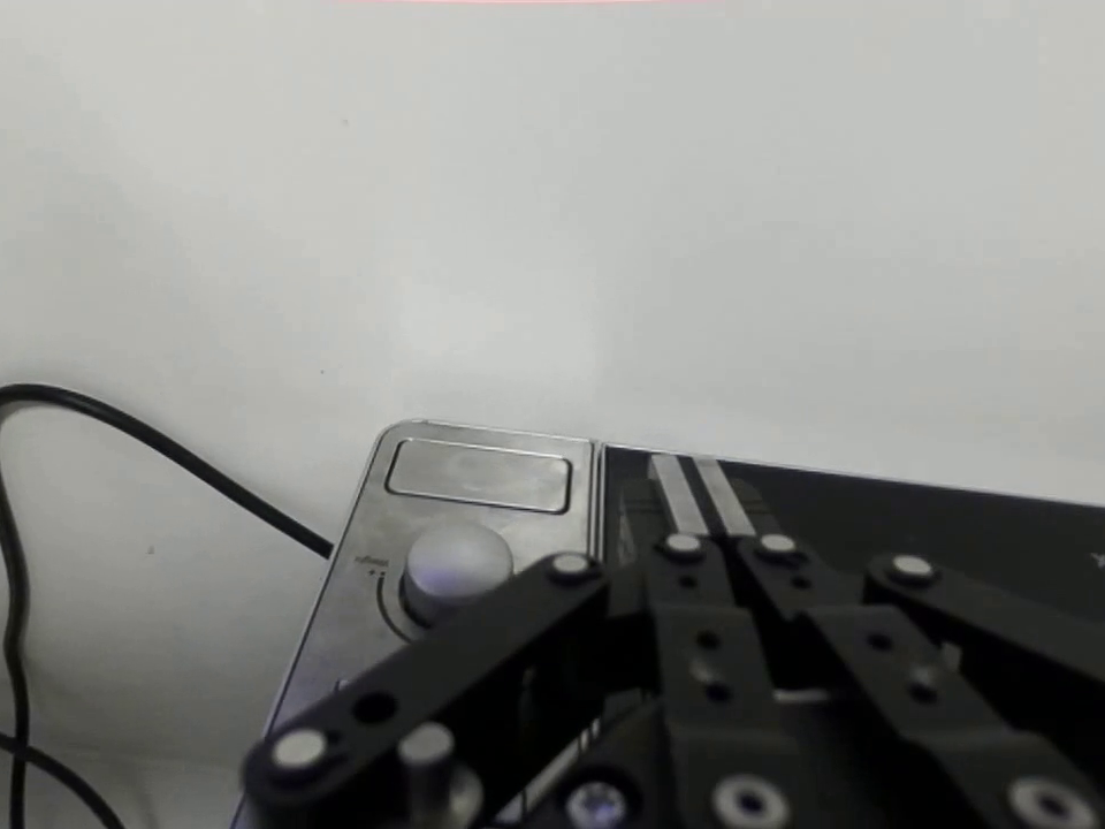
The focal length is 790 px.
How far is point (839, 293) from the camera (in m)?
0.256
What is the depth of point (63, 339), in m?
0.297
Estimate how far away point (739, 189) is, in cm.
23.8
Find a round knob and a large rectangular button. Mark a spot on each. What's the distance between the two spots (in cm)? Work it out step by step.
Round knob: at (456, 568), depth ≈ 21.8 cm
Large rectangular button: at (441, 470), depth ≈ 26.5 cm
Gap in the image plane ≈ 2.6 cm
Depth gap = 26.5 - 21.8 = 4.7 cm
Straight-line distance = √(gap in the image plane² + depth gap²) = √(2.6² + 4.7²) = 5.4 cm
